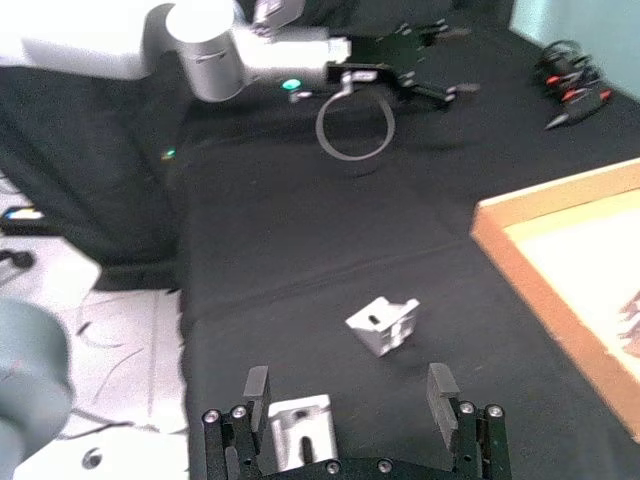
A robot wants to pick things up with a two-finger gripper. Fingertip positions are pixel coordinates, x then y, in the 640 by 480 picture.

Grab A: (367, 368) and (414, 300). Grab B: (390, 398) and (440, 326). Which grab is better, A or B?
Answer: A

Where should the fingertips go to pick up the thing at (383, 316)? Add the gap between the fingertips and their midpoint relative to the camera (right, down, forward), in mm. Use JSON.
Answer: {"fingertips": [[357, 304], [415, 356]], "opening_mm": 60, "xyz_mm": [50, 67, 297]}

